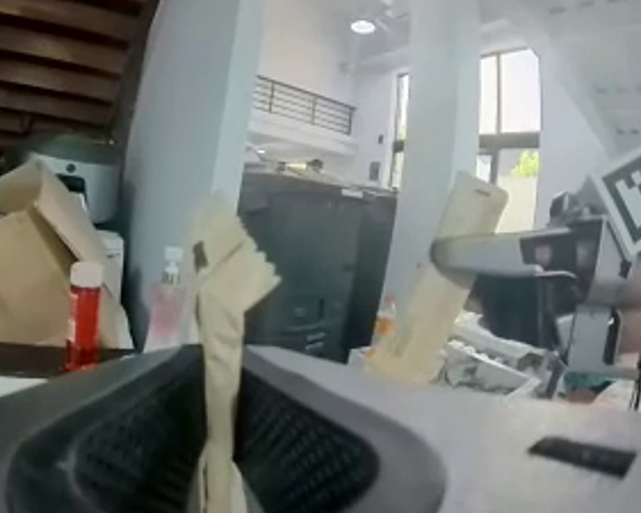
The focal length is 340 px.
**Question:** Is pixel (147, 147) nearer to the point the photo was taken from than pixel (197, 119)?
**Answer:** no

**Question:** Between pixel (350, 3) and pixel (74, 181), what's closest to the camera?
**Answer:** pixel (74, 181)

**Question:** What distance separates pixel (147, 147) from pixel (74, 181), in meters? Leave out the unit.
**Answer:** 0.64

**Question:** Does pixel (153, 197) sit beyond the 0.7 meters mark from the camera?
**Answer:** yes

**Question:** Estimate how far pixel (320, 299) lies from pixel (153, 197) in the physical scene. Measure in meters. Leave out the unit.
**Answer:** 0.96

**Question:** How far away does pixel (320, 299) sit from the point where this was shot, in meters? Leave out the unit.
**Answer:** 1.41

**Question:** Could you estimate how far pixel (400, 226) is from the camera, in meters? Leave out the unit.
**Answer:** 1.54

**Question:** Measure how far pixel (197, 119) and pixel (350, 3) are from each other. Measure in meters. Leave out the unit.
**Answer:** 1.38

